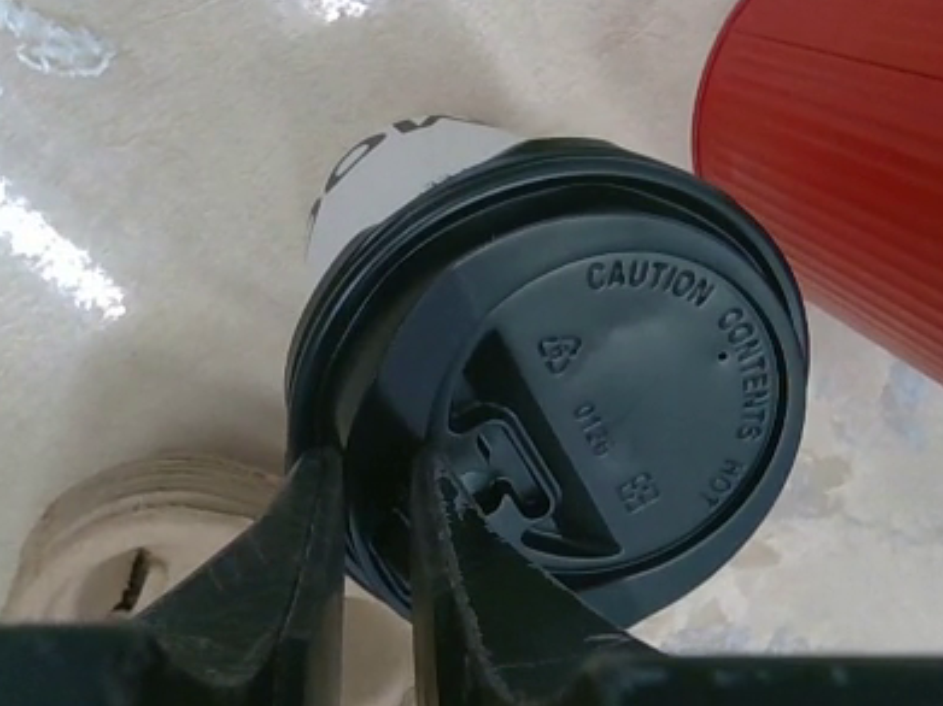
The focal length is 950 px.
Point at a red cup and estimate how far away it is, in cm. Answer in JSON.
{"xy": [917, 104], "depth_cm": 17.8}
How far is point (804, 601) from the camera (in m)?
0.340
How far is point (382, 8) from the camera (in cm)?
23.2
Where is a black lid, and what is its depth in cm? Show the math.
Pixel: (575, 321)
Edges: (293, 364), (801, 393)
Apparent span = √((801 - 293)² + (393 - 364)²) = 509 px
Real span ≈ 8.2 cm
Distance = focal length × real span / apparent span = 950 × 8.2 / 509 = 15.3 cm
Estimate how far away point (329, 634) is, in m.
0.077
